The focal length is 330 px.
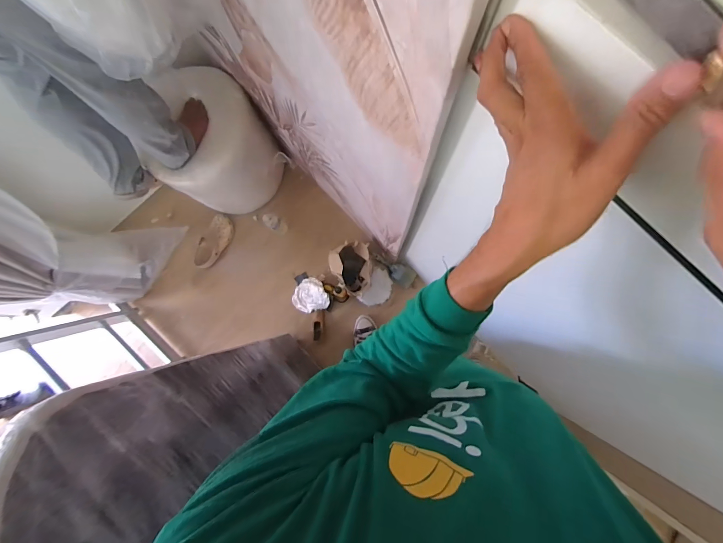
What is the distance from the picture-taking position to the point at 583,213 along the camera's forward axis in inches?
8.97

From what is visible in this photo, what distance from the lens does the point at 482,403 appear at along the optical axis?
38.4 cm

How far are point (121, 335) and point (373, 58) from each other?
1625 millimetres

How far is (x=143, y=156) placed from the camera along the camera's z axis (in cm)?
110.1

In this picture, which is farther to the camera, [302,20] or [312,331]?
[312,331]

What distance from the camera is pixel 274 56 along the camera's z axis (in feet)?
2.202

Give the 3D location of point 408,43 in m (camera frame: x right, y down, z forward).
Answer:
(0.045, -0.220, 0.317)

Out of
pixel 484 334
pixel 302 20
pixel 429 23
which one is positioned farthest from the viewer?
pixel 484 334

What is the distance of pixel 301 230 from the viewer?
5.005 ft

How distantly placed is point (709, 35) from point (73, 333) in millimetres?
1717

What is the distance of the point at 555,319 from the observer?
118.7 cm

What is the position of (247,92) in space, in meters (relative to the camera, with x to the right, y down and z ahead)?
(-0.401, -0.627, 1.147)

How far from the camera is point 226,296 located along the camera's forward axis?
1.544 metres

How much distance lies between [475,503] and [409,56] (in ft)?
1.293

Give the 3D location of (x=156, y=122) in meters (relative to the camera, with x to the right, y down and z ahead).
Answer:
(-0.593, -0.431, 0.948)

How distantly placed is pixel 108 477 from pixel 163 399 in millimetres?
175

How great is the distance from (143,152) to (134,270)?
66.1cm

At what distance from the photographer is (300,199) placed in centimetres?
152.8

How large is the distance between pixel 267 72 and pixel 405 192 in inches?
17.85

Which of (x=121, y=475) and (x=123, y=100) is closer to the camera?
(x=121, y=475)

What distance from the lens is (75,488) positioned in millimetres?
346

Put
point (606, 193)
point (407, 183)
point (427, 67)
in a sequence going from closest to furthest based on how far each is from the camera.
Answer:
point (606, 193) < point (427, 67) < point (407, 183)

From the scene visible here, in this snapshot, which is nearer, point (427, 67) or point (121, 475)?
point (427, 67)
